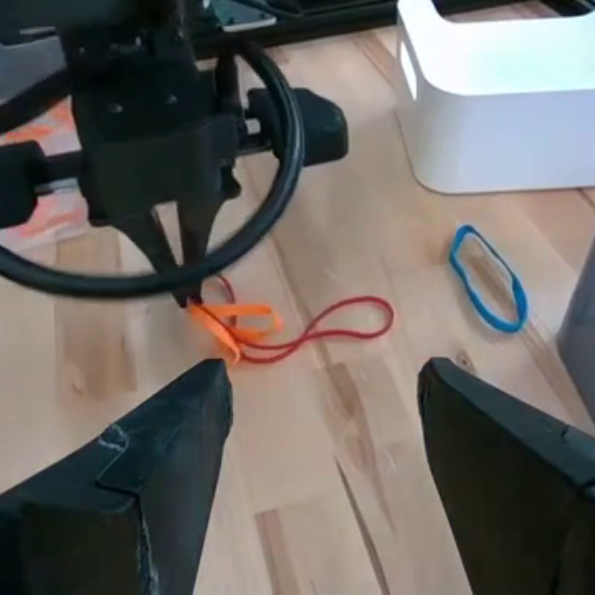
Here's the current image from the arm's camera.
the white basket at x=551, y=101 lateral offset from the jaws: Right: 14.4 cm
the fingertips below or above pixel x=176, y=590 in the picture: Above
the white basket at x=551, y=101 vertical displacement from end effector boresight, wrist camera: Up: 5.1 cm
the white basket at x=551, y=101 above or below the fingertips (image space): Above
